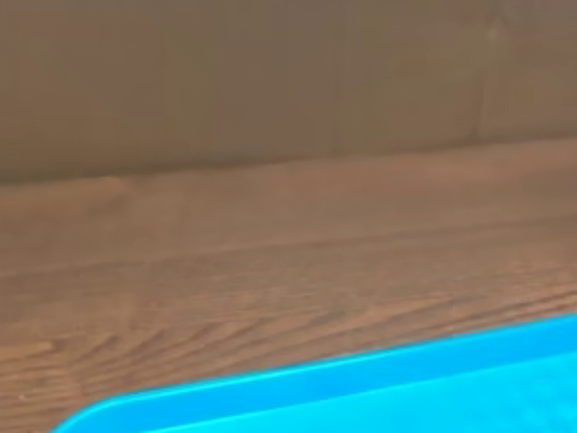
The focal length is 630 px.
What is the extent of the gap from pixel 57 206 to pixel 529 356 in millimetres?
407

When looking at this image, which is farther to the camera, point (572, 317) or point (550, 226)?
point (550, 226)

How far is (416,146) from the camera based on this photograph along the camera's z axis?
2.127 ft

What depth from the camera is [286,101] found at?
604 mm

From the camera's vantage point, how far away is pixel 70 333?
0.398 m

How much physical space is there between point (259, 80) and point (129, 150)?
0.142 meters

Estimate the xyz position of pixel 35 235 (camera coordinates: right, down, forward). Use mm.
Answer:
(-208, 16, 512)

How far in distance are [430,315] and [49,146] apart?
39.4cm

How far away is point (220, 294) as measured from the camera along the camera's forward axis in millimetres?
432

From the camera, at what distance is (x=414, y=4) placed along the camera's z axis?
1.889 ft

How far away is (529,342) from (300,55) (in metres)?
0.337

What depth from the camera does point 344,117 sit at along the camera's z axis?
62.1cm

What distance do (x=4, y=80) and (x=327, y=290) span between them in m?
0.355

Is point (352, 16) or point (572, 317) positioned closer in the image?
point (572, 317)

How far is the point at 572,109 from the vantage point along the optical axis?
0.658m

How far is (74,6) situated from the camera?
0.538 meters

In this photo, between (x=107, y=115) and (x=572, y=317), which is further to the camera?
(x=107, y=115)

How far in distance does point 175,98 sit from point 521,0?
1.085ft

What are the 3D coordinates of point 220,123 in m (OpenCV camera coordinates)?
(-0.065, -0.089, 0.605)

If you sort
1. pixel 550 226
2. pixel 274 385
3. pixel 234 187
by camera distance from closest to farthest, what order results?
pixel 274 385 → pixel 550 226 → pixel 234 187

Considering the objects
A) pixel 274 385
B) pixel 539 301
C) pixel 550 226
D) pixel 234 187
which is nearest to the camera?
pixel 274 385

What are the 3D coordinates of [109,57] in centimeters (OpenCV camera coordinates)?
(-16.0, -14.2, 56.2)

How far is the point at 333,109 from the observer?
2.015 feet
